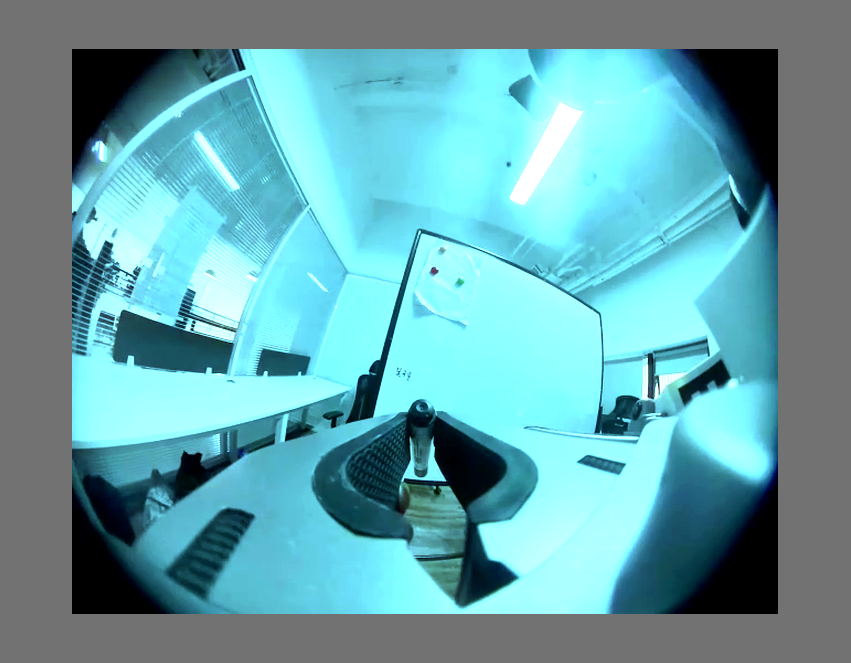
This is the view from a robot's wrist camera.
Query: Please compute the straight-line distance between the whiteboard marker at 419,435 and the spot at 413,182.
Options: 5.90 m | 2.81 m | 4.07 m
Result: 2.81 m
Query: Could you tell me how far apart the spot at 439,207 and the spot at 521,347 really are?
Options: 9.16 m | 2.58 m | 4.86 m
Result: 2.58 m
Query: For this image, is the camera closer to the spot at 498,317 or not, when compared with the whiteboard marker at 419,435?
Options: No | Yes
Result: No
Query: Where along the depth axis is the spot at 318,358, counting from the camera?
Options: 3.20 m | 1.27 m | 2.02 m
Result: 2.02 m
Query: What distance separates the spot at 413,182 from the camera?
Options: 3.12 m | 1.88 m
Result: 1.88 m
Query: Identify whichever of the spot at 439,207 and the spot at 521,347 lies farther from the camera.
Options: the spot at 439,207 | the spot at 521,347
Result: the spot at 439,207
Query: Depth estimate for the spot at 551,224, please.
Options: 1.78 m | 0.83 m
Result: 1.78 m
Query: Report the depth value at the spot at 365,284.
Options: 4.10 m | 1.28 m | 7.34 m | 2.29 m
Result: 2.29 m
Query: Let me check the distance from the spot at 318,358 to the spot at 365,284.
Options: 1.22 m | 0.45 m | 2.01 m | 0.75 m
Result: 1.22 m
